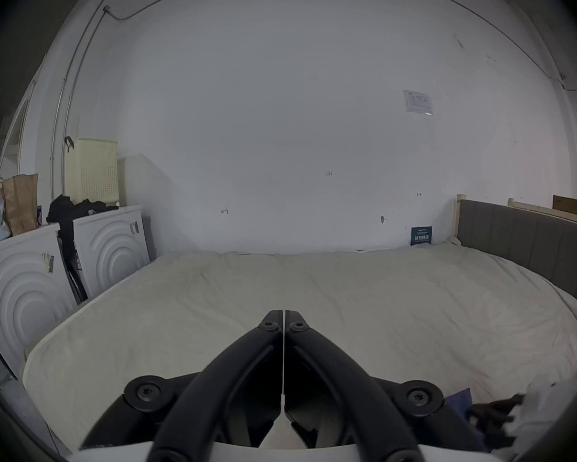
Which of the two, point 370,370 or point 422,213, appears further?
point 422,213

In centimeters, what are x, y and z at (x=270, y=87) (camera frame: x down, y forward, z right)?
(-87.7, 99.6, -11.1)

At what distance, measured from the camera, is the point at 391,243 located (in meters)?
1.164

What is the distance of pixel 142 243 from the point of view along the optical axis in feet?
3.583

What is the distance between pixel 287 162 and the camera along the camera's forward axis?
109.8 centimetres

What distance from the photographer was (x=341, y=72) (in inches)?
37.18

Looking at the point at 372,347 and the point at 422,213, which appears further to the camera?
the point at 422,213

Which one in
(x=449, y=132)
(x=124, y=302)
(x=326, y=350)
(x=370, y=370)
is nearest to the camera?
(x=326, y=350)

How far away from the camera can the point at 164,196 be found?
3.887 feet

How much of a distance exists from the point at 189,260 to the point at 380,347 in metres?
0.988

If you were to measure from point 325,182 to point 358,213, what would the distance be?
27.5 cm

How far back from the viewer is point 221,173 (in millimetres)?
1131

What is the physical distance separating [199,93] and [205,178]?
0.598 meters

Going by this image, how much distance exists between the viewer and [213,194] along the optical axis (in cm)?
116.2

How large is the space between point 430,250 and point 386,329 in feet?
2.553

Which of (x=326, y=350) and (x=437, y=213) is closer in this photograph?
(x=326, y=350)

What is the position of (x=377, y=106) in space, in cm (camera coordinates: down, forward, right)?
(-76.7, 98.4, 55.4)

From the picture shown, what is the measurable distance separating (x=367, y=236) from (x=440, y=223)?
577 millimetres

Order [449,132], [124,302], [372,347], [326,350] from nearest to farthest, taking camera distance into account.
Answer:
[326,350] < [372,347] < [124,302] < [449,132]

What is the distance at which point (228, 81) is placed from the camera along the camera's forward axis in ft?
3.253

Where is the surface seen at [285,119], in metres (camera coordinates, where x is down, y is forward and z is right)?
(-0.654, 1.042, -0.017)

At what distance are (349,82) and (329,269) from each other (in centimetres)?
111.2

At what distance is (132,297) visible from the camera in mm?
590
